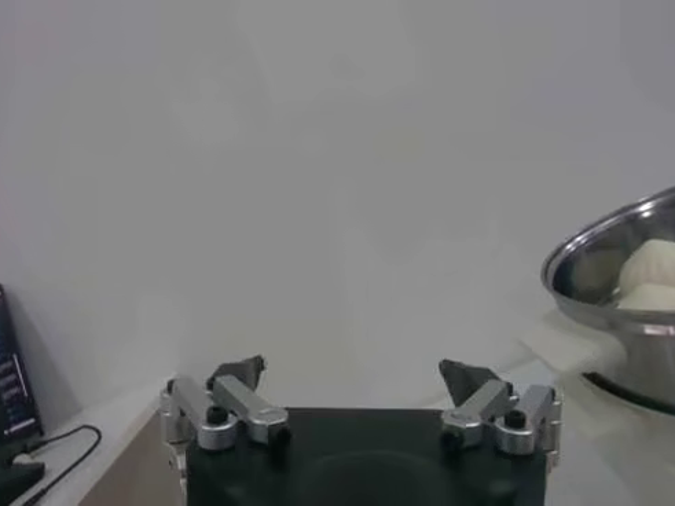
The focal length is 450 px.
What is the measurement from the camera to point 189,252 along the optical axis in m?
0.701

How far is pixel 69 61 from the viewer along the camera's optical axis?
2.172ft

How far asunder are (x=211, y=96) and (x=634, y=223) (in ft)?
1.861

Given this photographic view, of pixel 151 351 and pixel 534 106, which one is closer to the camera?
pixel 534 106

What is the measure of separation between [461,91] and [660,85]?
27.1 cm

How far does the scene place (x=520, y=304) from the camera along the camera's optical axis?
690 millimetres

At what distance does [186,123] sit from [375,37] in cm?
30.1

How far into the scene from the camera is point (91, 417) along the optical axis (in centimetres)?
70.1

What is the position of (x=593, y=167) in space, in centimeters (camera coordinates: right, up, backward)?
(36.8, 12.3, -64.8)

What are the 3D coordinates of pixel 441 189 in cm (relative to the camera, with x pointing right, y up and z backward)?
(15.4, 9.4, -66.7)

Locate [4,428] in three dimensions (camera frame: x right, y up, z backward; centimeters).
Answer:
(-51.9, -27.3, -69.5)

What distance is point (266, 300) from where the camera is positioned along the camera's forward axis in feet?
2.323

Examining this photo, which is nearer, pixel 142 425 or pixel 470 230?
pixel 142 425

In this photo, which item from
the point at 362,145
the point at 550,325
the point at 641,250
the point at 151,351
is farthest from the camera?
the point at 151,351

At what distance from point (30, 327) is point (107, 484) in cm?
37.0

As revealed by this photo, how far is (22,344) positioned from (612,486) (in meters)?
0.848

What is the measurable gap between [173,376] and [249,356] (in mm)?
131

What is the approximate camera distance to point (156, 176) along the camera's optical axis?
0.685m

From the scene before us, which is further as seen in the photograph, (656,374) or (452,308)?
(452,308)

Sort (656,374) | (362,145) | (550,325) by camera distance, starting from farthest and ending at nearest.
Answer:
1. (362,145)
2. (550,325)
3. (656,374)

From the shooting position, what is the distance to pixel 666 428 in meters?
0.303

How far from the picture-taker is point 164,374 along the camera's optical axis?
2.414 ft

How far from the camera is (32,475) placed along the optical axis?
49.8 cm
